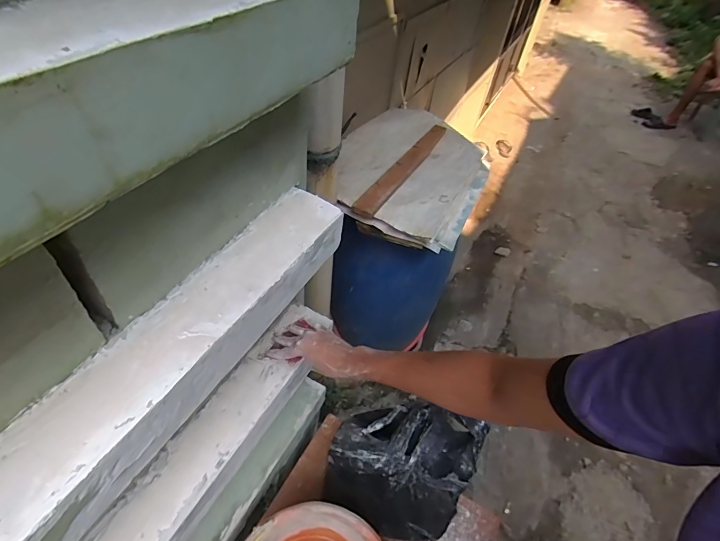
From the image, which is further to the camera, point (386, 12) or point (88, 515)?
point (386, 12)

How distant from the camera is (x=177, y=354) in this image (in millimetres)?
393

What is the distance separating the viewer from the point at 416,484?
78.4cm

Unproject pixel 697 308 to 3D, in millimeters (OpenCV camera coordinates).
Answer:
(1635, 182, 1912)

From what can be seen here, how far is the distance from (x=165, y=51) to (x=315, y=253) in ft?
1.113

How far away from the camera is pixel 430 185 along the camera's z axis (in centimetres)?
104.8

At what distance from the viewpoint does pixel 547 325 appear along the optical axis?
70.69 inches

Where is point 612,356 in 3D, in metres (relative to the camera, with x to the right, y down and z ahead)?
(0.203, 0.069, 0.316)

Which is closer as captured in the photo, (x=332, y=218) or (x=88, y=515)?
(x=88, y=515)

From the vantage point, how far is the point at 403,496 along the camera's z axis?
2.599 feet

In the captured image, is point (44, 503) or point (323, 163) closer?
point (44, 503)

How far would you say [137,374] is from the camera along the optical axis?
0.374m

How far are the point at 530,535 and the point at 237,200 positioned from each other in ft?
4.426

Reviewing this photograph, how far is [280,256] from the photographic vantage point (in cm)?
49.4

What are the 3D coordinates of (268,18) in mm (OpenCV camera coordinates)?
(-66, -183, 286)

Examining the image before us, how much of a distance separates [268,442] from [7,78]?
0.852 meters

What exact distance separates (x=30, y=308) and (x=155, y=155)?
17.2 cm

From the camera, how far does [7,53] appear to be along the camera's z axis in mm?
182

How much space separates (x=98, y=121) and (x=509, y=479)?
1.545 meters

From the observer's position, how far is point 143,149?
0.241 meters

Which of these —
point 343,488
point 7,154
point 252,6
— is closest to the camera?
point 7,154

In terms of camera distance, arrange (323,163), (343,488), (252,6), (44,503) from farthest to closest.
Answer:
(343,488) > (323,163) > (44,503) > (252,6)

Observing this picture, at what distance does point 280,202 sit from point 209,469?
403mm
